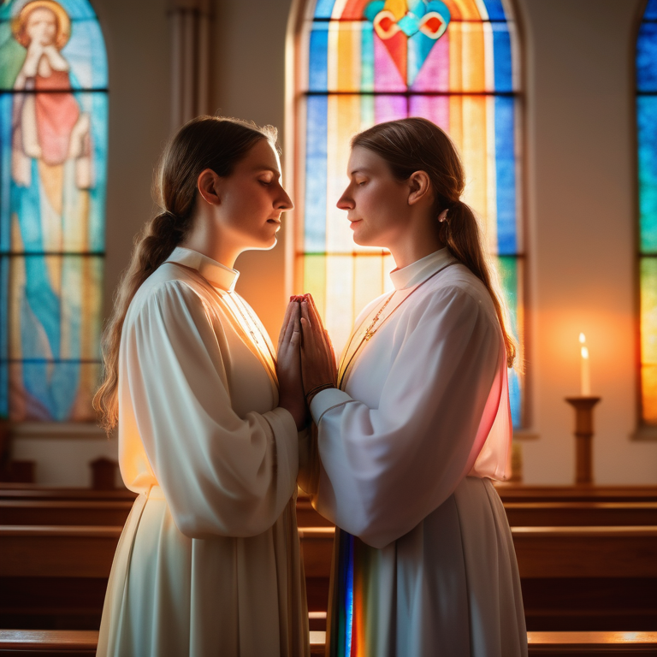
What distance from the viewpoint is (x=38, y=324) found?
21.2ft

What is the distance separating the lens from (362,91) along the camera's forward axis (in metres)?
6.62

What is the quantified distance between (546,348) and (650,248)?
1.44 metres

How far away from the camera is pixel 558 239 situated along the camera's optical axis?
6.20 metres

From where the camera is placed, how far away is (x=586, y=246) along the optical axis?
618 cm

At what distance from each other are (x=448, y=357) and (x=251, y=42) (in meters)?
5.42

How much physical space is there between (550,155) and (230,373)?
5367 mm

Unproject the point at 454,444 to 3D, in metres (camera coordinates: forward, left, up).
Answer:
(1.64, -0.31, -0.29)

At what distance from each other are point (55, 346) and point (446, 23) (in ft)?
16.4

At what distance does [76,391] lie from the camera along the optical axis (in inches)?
253

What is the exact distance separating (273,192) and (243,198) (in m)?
0.11

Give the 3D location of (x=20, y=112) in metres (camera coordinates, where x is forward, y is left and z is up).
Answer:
(6.57, 3.05, 2.13)

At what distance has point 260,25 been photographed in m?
6.21

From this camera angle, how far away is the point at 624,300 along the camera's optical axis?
6188 mm

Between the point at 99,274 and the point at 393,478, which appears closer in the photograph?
the point at 393,478

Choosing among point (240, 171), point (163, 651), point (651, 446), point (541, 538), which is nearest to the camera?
point (163, 651)

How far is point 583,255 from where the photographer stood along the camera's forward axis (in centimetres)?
618

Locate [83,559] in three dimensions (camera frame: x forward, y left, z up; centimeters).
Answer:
(257, 95, -89)

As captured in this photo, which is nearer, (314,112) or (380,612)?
(380,612)

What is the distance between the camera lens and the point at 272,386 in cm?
187

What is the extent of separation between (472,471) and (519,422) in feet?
15.5

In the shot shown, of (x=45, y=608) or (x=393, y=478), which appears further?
(x=45, y=608)

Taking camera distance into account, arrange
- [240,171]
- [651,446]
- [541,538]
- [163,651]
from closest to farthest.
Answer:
1. [163,651]
2. [240,171]
3. [541,538]
4. [651,446]
